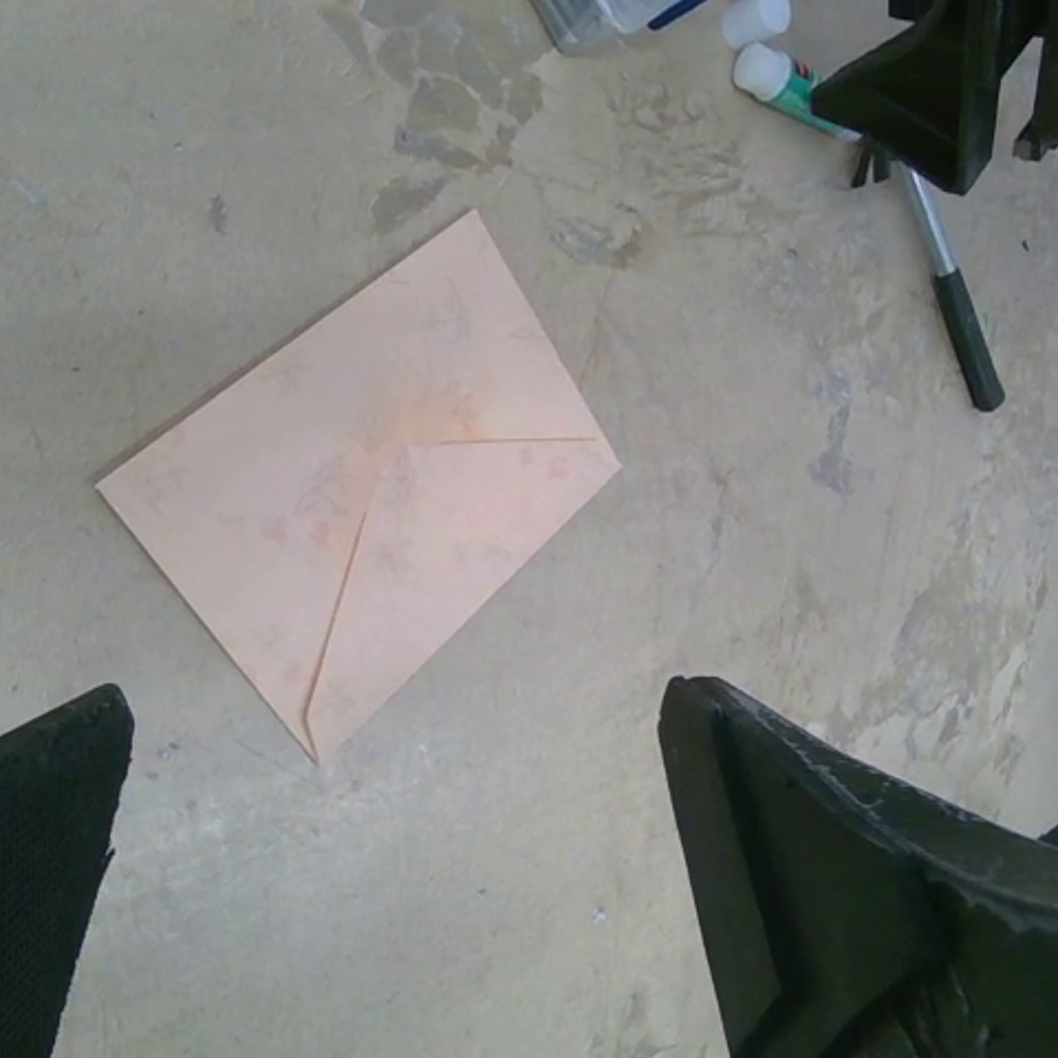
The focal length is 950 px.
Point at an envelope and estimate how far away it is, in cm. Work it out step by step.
Position in the image: (340, 505)
Opposite edges: (285, 348), (479, 607)
Span in the image = sqrt((479 - 285)**2 + (607 - 348)**2) = 324 px
Real span ~ 11.1 cm
Depth = focal length * real span / span in the image = 950 * 11.1 / 324 = 32.5 cm
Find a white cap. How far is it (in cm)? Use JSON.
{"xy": [761, 67], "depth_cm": 39.4}
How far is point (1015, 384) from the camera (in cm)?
53.1
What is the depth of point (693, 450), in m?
0.39
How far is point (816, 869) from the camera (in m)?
0.09
